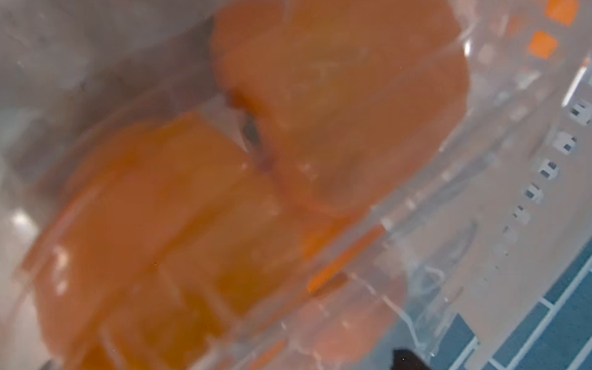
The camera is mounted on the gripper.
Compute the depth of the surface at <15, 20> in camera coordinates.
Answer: 3.5 inches
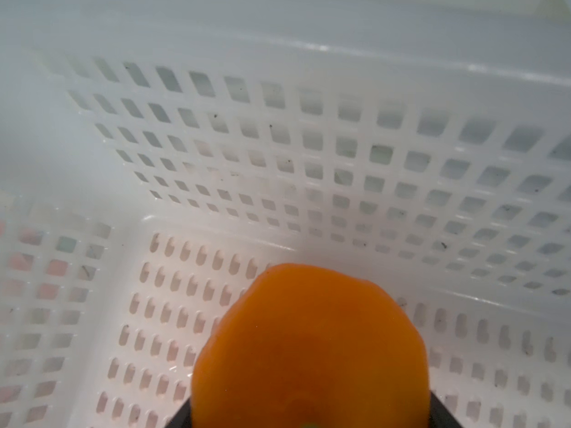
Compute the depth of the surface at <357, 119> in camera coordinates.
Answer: 3.2 inches
